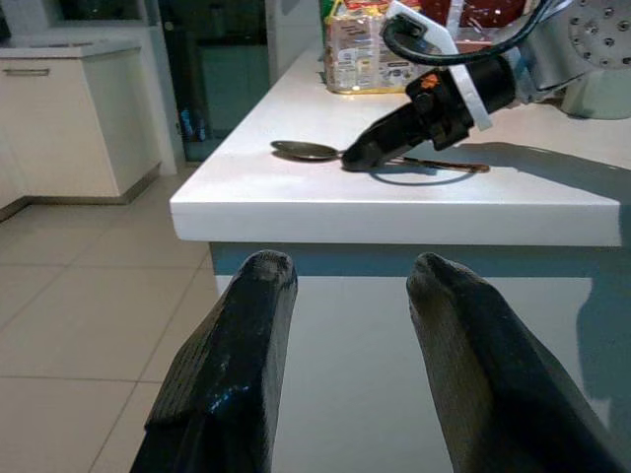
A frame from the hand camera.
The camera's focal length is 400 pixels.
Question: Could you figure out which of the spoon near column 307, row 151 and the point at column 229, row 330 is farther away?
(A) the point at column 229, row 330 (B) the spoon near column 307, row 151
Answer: B

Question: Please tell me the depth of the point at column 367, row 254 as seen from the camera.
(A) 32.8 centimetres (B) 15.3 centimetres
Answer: A

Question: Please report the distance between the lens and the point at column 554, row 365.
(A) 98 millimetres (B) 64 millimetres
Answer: B

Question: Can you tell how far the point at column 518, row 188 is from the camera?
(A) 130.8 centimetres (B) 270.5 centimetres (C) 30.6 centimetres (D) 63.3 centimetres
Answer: C

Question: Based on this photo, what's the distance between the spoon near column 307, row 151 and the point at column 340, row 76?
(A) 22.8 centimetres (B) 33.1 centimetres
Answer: B

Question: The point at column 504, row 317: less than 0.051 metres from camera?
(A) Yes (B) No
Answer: B

